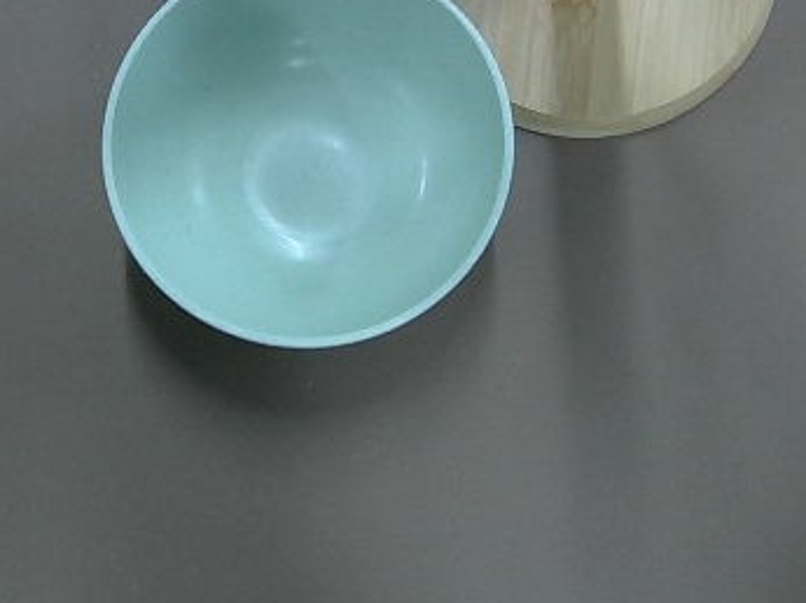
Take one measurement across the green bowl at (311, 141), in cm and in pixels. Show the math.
Real size ~ 13.3 cm
Opposite edges: (103, 147), (512, 147)
Apparent size = 512 - 103 = 409 px
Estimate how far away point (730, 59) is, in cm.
40.3
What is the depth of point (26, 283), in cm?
40.4
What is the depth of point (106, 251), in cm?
40.5
